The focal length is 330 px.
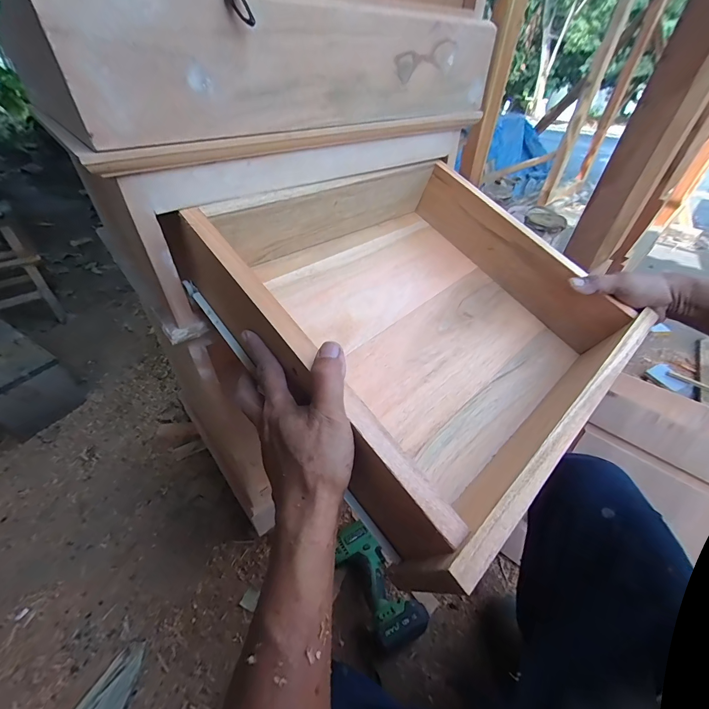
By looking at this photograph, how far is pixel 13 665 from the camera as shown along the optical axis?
0.563 meters

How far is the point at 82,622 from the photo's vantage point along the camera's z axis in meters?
0.608

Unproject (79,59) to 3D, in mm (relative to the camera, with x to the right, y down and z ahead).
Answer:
(-175, -187, 212)

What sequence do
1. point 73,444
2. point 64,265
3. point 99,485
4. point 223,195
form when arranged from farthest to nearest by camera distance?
point 64,265, point 73,444, point 99,485, point 223,195

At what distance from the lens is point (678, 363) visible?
1.192 meters

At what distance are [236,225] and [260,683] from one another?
1.157 ft

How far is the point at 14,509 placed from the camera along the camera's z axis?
763mm

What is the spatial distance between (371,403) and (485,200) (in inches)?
13.41

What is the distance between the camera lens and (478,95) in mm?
471

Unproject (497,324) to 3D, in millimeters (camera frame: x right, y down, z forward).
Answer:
(195, -41, 457)

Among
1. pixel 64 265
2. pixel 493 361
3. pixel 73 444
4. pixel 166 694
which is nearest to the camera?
pixel 493 361

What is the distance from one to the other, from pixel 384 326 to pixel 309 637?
29.3 centimetres

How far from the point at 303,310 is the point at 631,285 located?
0.385 m

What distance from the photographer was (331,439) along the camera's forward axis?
0.218 meters

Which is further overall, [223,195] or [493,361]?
[493,361]

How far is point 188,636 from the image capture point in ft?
1.944

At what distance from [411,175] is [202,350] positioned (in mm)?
369

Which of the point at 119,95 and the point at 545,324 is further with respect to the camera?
the point at 545,324

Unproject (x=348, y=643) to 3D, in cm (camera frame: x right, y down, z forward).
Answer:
(-1.0, 51.7, 59.8)

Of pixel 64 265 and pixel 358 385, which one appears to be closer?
pixel 358 385

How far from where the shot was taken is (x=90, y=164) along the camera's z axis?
0.800 feet

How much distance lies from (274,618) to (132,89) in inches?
14.06

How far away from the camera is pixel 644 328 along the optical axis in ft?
1.236
